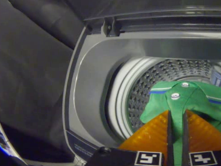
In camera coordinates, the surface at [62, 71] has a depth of 1110 mm.
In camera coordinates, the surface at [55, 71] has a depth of 1062 mm.
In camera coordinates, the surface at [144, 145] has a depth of 96 mm.
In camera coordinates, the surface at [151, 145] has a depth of 94 mm.
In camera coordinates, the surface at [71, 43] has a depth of 1004 mm.
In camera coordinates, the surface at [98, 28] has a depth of 250 mm.
